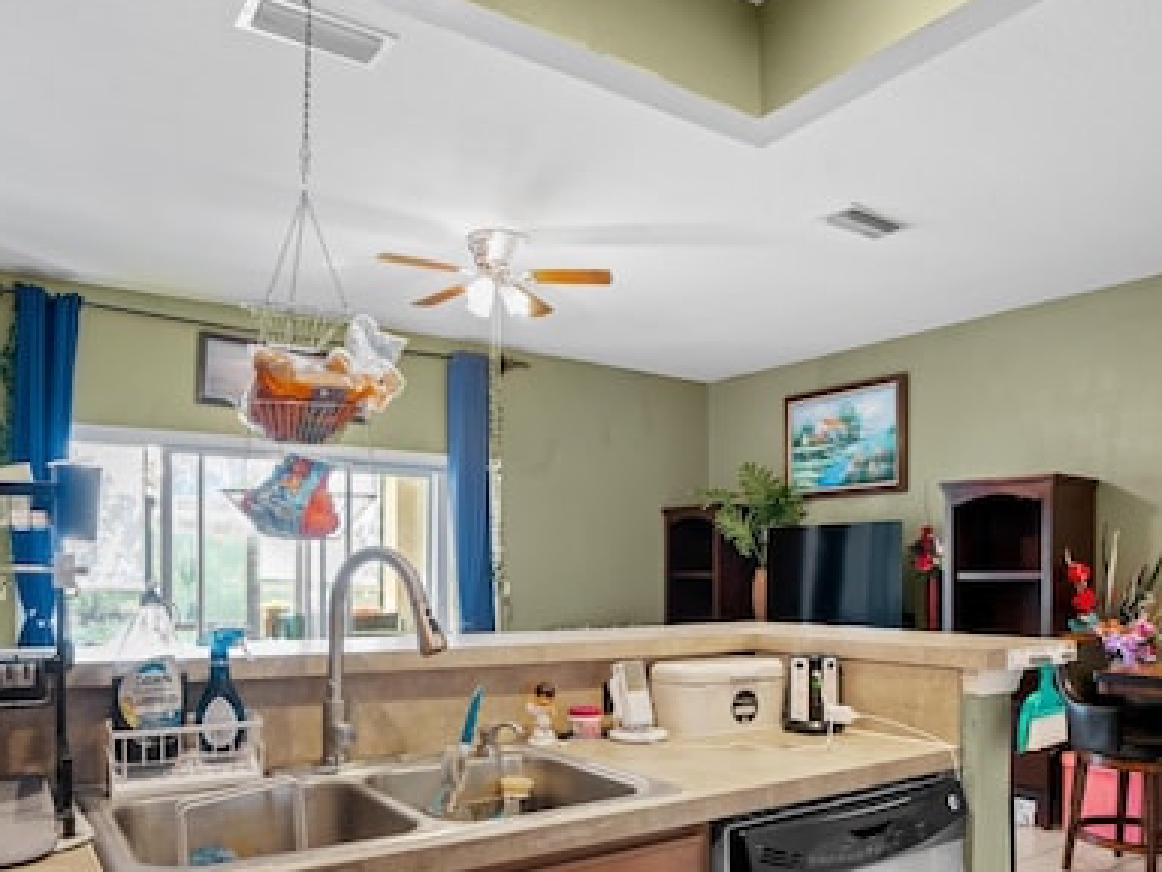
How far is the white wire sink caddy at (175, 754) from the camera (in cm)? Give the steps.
Edges: (107, 764), (262, 753)
Physical span ~ 25.5 cm
Span in the image = sqrt((262 - 107)**2 + (764 - 753)**2) = 155 px
Focal length ~ 920 px
Distance = focal length * physical span / span in the image = 920 * 25.5 / 155 = 151.4 cm
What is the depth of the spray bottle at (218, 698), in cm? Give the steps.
Edges: (216, 629), (223, 753)
Physical span ~ 21.4 cm
Span in the image = sqrt((223 - 216)**2 + (753 - 629)**2) = 124 px
Distance = focal length * physical span / span in the image = 920 * 21.4 / 124 = 158.8 cm
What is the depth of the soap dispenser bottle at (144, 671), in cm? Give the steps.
Edges: (148, 590), (147, 773)
Physical span ~ 30.2 cm
Span in the image = sqrt((148 - 147)**2 + (773 - 590)**2) = 183 px
Distance = focal length * physical span / span in the image = 920 * 30.2 / 183 = 151.8 cm
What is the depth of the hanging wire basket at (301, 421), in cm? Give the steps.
Edges: (244, 413), (360, 417)
Physical span ~ 24.9 cm
Span in the image = sqrt((360 - 244)**2 + (417 - 413)**2) = 116 px
Distance = focal length * physical span / span in the image = 920 * 24.9 / 116 = 197.5 cm
